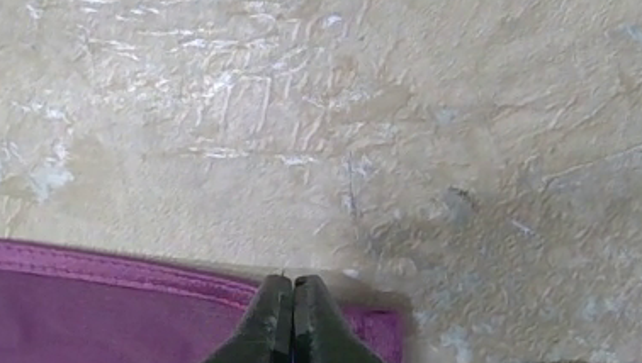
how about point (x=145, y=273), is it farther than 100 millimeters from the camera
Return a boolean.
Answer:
True
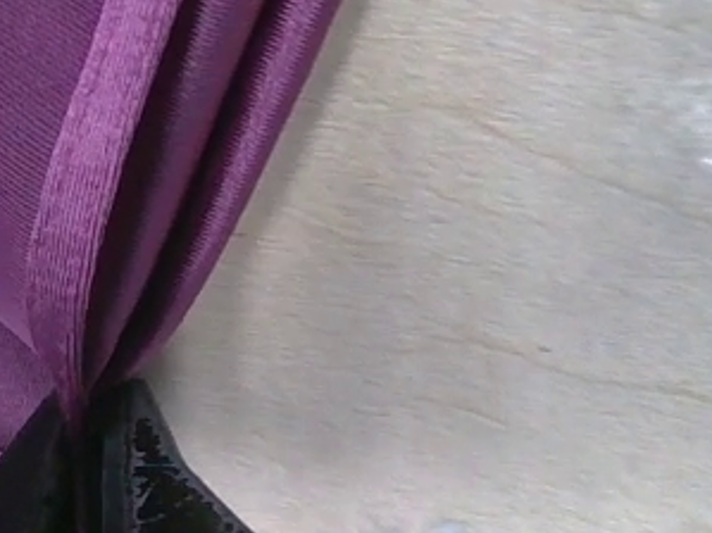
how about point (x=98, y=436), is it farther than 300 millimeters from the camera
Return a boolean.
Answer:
False
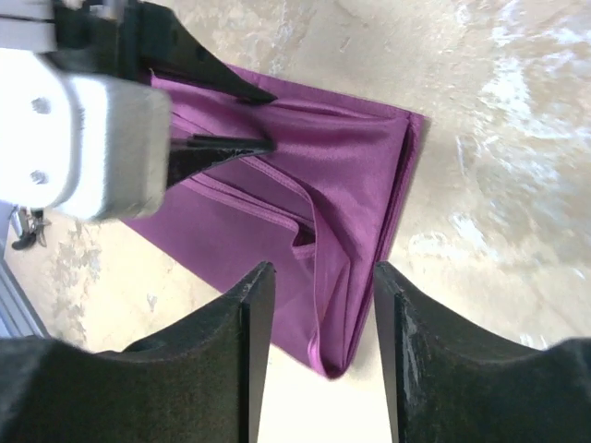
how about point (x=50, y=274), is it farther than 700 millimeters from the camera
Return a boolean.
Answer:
False
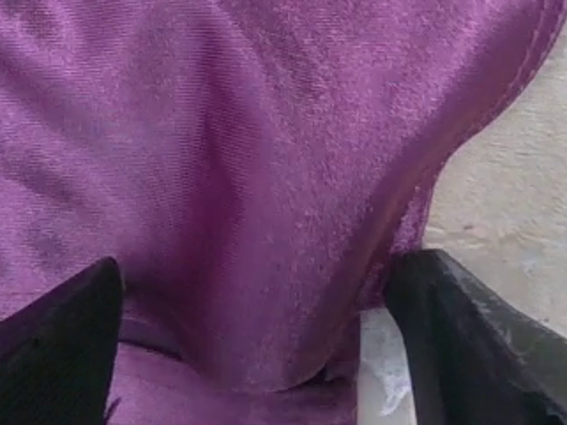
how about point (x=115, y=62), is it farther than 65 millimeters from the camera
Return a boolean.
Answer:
True
